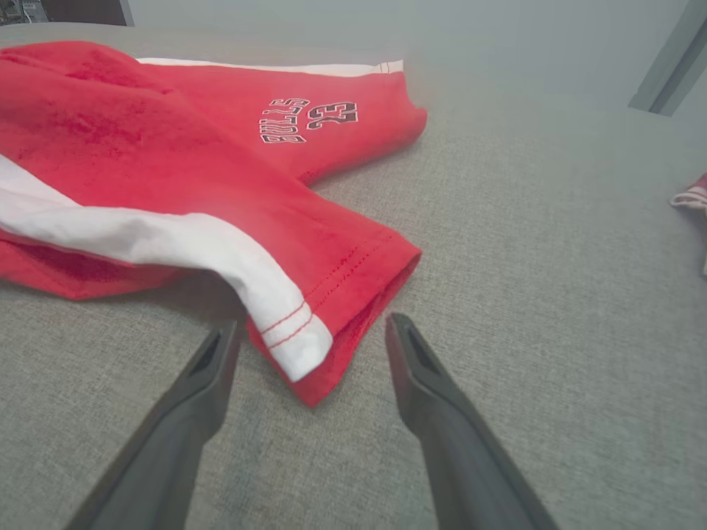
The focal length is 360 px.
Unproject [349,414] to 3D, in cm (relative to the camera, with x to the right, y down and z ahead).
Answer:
(-0.2, 5.1, 12.1)

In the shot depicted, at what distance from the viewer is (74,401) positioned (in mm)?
116

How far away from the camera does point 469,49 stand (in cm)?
62.8

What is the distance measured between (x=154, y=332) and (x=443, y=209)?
14.7 centimetres

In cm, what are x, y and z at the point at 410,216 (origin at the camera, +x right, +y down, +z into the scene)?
(2.7, -2.4, 18.6)

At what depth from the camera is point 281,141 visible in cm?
20.9

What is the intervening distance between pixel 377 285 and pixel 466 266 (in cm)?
5.2

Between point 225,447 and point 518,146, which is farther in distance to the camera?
point 518,146

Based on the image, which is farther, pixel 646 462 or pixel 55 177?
pixel 55 177

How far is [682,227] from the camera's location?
205mm

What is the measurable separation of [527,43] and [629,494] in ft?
2.15

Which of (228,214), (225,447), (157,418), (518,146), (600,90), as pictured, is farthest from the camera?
(600,90)

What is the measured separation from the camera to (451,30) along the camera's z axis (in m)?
0.62

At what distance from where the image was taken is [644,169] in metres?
0.24

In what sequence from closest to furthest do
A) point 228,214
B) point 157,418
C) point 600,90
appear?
1. point 157,418
2. point 228,214
3. point 600,90

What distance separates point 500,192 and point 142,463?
0.20 m

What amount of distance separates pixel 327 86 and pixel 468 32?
0.47 meters

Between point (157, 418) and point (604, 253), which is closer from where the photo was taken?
point (157, 418)

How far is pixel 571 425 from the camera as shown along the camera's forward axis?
126 mm

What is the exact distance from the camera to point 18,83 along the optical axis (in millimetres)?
150

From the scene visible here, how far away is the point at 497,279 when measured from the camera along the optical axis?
0.538ft

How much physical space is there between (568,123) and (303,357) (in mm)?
272

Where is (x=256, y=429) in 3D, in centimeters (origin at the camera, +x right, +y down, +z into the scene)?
(-3.3, 5.6, 11.5)
